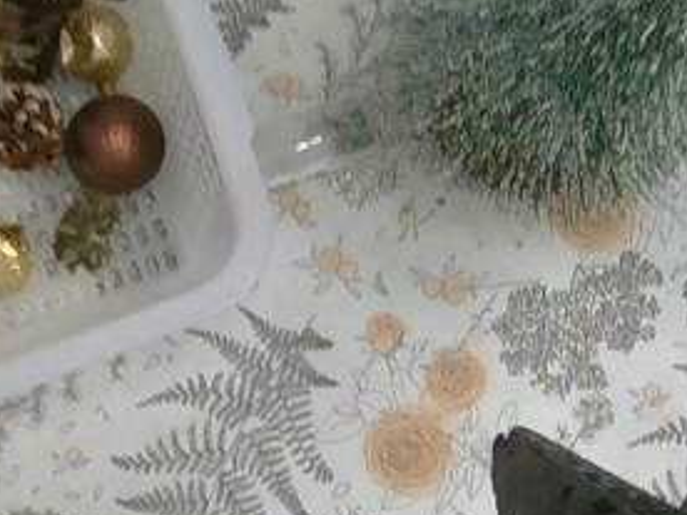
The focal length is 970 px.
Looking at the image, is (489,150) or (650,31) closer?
(650,31)

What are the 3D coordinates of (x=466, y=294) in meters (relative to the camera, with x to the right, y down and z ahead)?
(0.058, 0.019, 0.476)

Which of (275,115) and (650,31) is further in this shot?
(275,115)

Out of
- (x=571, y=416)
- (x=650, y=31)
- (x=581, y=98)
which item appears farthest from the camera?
(x=571, y=416)

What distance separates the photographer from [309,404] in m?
0.463

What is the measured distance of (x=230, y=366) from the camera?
1.527ft

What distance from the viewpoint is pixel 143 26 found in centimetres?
44.0

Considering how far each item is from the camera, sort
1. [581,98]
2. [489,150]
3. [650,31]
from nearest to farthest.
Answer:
[650,31] → [581,98] → [489,150]

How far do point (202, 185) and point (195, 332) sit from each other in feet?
0.275

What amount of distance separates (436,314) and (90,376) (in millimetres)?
170

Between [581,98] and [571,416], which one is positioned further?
[571,416]

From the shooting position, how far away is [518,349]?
1.546 feet

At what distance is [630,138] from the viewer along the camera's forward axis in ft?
1.184

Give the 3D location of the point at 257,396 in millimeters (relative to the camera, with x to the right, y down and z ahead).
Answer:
(-42, 67, 463)

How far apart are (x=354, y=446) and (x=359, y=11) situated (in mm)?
220

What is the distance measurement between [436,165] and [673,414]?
161mm

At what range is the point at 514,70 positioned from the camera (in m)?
0.364

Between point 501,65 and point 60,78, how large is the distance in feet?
0.775

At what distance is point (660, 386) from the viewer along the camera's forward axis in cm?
46.9

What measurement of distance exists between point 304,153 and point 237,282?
13.7 centimetres

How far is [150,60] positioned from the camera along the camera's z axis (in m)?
0.448

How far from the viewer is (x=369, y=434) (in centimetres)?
46.0

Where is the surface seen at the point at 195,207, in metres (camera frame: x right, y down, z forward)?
(-0.070, -0.023, 0.452)
